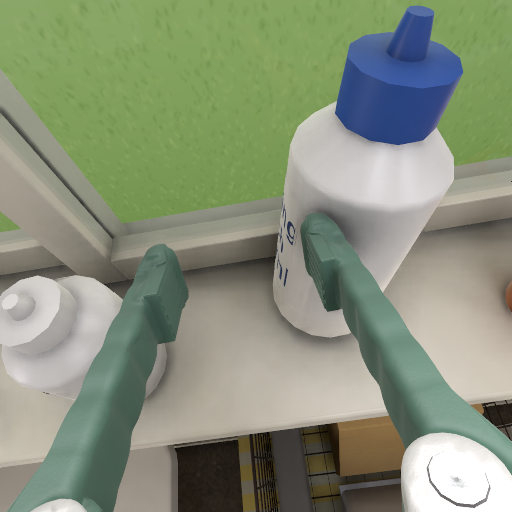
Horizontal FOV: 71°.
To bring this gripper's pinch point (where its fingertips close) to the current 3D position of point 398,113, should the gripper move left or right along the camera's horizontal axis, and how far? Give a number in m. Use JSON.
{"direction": "right", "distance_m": 0.061}

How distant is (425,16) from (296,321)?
0.624ft

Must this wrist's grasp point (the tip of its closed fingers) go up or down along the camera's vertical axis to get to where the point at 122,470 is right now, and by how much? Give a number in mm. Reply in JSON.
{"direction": "down", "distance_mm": 57}

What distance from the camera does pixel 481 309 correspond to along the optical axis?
27.2 cm

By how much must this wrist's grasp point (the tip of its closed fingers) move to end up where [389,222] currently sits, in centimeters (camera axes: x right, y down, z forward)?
(6.6, -1.7, -1.8)

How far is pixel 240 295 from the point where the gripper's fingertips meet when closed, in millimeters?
132

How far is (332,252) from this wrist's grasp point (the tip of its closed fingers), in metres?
0.052

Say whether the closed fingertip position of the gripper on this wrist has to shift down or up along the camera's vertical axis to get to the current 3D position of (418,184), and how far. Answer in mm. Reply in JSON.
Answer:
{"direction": "up", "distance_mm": 33}

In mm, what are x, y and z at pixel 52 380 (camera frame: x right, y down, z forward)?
(-109, 67, 191)

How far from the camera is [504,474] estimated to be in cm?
6.1

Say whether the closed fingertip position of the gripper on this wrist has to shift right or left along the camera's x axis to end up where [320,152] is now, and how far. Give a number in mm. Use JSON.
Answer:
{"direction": "right", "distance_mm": 36}

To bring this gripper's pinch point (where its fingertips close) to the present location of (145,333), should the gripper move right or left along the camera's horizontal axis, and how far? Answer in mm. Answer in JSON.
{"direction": "left", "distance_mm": 34}

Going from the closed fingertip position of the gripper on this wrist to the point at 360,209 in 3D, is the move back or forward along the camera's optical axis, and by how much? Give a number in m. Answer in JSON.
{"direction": "back", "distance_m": 0.022}

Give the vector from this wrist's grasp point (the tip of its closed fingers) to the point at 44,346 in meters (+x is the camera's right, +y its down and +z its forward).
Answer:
(-0.102, 0.045, 0.008)

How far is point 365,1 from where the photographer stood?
0.791m

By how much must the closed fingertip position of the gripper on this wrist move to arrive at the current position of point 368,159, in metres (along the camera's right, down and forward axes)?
(0.054, -0.043, -0.027)

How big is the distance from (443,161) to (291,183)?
0.227 feet

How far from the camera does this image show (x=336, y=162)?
155 millimetres

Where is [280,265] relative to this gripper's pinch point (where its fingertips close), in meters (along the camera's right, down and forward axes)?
(0.023, 0.004, 0.059)

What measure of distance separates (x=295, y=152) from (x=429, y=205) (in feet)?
0.214
